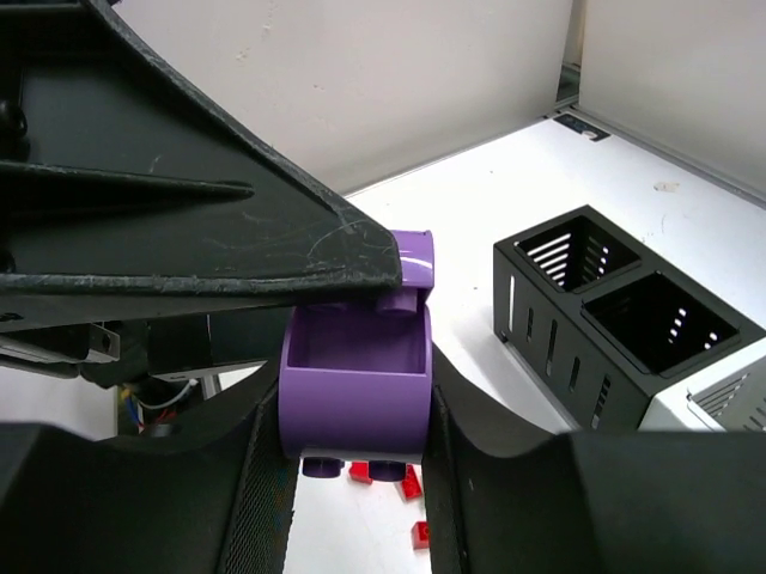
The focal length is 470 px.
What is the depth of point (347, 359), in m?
0.112
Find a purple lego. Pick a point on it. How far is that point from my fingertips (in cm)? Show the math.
Where the fingertips would meet: at (363, 346), depth ≈ 14.9 cm
Purple lego: at (354, 370), depth ≈ 11.2 cm
Forward = object depth - fingertip depth = 11.2 - 14.9 = -3.7 cm
Right of the fingertips ≈ -0.1 cm
Down from the fingertips ≈ 0.2 cm
Total distance = √(forward² + right² + down²) = √((-3.7)² + (-0.1)² + 0.2²) = 3.7 cm
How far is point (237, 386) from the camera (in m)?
0.104
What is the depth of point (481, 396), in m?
0.100
